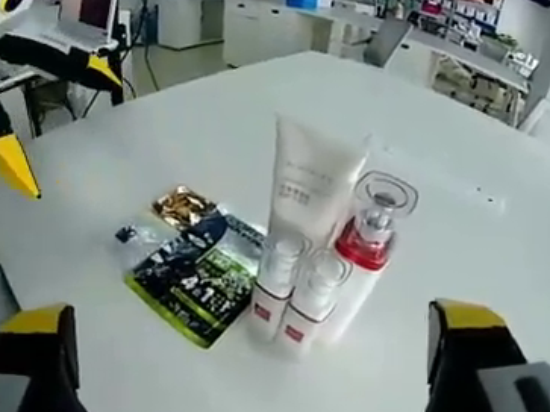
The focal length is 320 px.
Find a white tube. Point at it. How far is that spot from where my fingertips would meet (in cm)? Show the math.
Where the fingertips would meet: pixel (279, 295), depth ≈ 12.8 cm
White tube: pixel (318, 171), depth ≈ 19.3 cm
Ahead = object depth - fingertip depth = 19.3 - 12.8 = 6.5 cm
Right of the fingertips ≈ 2.9 cm
Down from the fingertips ≈ -5.1 cm
Straight-line distance = √(ahead² + right² + down²) = √(6.5² + 2.9² + (-5.1)²) = 8.8 cm
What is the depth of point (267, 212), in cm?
39.7
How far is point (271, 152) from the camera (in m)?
0.520
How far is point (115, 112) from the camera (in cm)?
59.6
